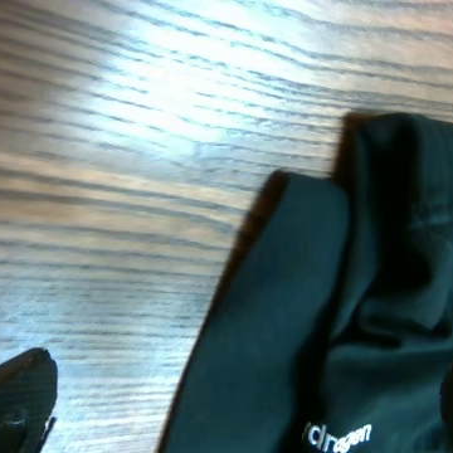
Input: Compute the distance from the fingertips to the black fabric near (332, 320). Answer in cm. Roughly is fine. Format: JSON
Output: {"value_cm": 8}
